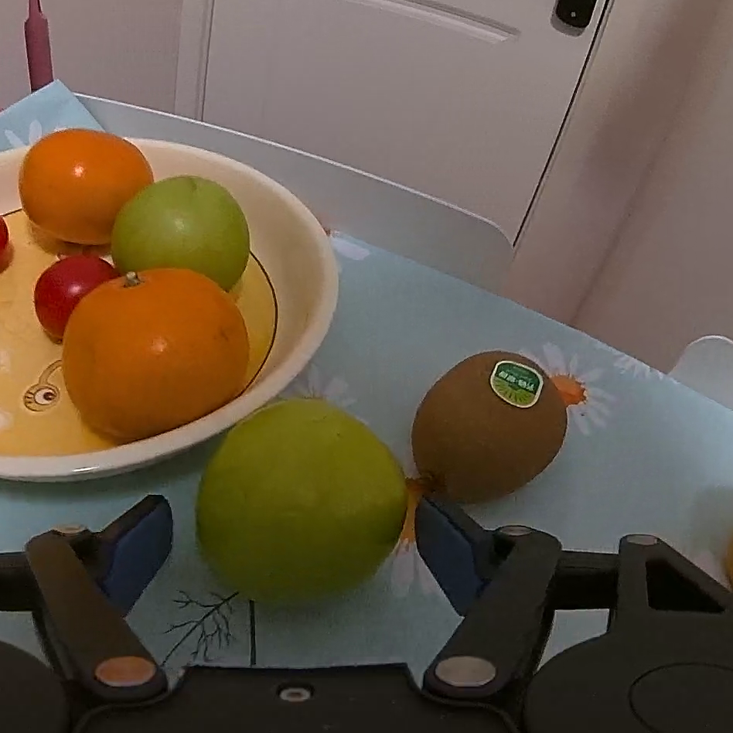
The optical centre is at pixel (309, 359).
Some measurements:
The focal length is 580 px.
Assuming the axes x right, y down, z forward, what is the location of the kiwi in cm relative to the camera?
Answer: (5.7, 2.2, 17.4)
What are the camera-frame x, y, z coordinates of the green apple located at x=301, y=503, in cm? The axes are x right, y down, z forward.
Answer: (0.1, 3.0, 13.0)
